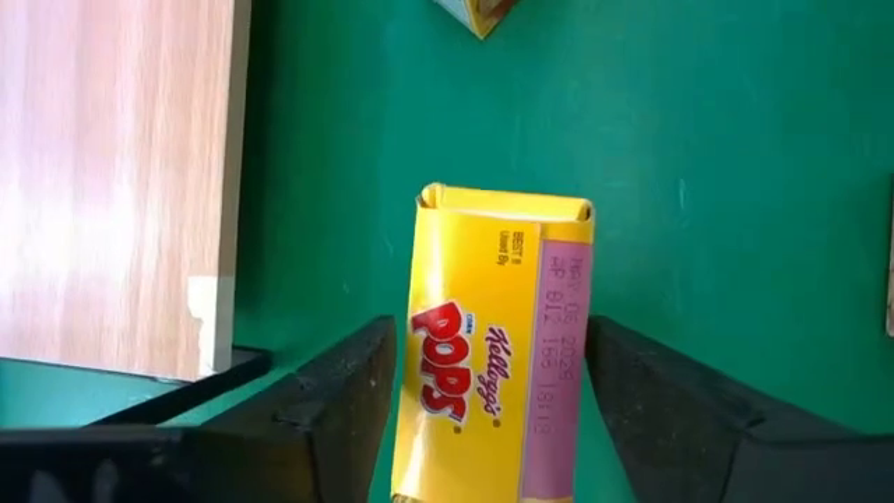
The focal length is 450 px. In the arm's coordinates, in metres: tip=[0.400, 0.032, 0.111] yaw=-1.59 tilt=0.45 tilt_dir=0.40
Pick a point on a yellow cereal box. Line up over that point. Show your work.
Yellow cereal box: at (492, 348)
Spot straight below the gripper: (492, 334)
Gap right in the image ~ 0.002 m
Gap up in the image ~ -0.002 m
Image right, in the arm's axes = (cos(yaw), sin(yaw)) = (cos(-1.59), sin(-1.59)) = (-0.019, -1.000)
Image up, in the arm's axes = (-sin(yaw), cos(yaw)) = (1.000, -0.019)
Move = gap right * image right + gap up * image up = 0.002 * (-0.019, -1.000) + (-0.002) * (1.000, -0.019) = (-0.002, -0.002) m
Target = tip + move = (0.400, 0.032) + (-0.002, -0.002) = (0.398, 0.030) m
Length of the move = sqrt((-0.002)**2 + (-0.002)**2) = 0.003 m
Lined up before moving (within 0.02 m)? 0.003 < 0.02, so yes
